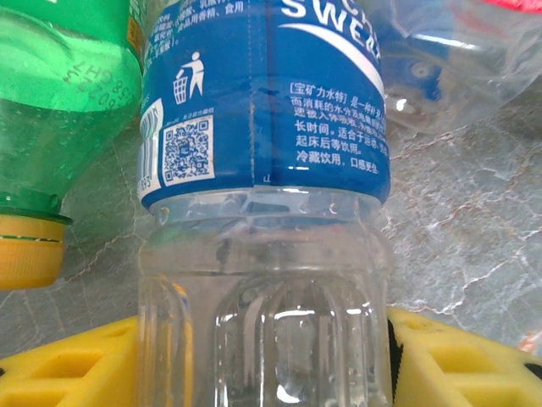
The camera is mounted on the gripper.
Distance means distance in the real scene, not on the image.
distance from pixel (x=146, y=312) to pixel (x=113, y=147) - 76 millimeters
lens-to-pixel (x=146, y=312) distance - 67 millimeters
farthest of pixel (x=113, y=147) and pixel (x=417, y=19) - Pixel (x=113, y=147)
pixel (x=391, y=21) depth - 90 millimeters
pixel (x=453, y=86) depth (from camera) - 101 millimeters
foreground pick, pixel (x=104, y=81) vs pixel (x=534, y=203) - Pixel (x=104, y=81)
distance between pixel (x=104, y=81) and pixel (x=391, y=21) - 78 millimeters
